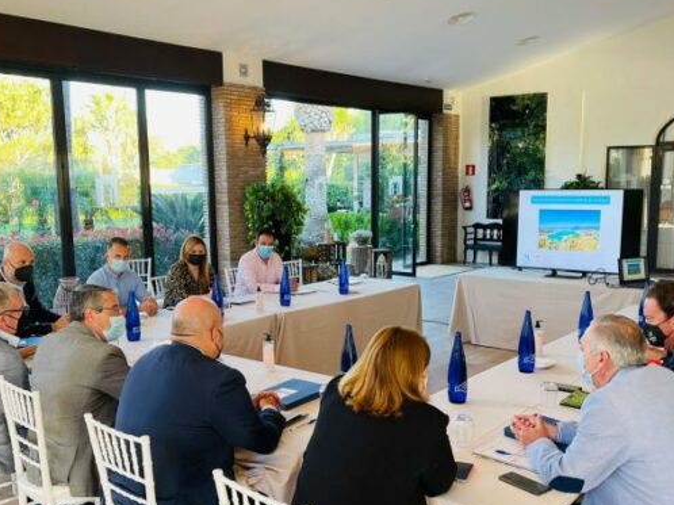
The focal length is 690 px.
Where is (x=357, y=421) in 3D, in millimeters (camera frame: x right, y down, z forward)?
(57, 458, 1853)

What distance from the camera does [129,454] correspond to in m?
2.52

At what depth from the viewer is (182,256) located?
530 centimetres

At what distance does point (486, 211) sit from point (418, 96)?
97.6 inches

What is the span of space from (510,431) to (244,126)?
6.77 meters

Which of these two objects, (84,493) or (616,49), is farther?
(616,49)

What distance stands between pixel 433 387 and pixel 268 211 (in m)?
3.75

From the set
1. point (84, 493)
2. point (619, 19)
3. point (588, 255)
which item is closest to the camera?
point (84, 493)

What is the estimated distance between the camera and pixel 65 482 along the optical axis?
9.42ft

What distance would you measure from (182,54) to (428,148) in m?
5.81

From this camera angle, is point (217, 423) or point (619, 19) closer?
point (217, 423)

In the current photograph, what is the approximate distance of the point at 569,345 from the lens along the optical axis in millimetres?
3759

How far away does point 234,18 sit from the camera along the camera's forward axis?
741 cm

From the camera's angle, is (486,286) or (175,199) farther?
(175,199)

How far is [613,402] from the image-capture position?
1918 mm

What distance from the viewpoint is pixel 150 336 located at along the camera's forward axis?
13.7ft

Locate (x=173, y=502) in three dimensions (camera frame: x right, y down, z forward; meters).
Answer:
(-0.56, 0.86, 2.35)

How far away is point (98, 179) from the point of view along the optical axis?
24.9ft

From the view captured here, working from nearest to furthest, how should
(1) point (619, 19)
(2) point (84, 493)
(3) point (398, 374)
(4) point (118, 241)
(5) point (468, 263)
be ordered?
1. (3) point (398, 374)
2. (2) point (84, 493)
3. (4) point (118, 241)
4. (1) point (619, 19)
5. (5) point (468, 263)

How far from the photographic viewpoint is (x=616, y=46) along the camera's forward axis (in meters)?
11.2

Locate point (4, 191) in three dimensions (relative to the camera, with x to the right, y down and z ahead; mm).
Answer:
(-3214, -584, 6796)

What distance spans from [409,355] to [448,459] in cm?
31

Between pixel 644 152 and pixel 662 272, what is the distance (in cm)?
196
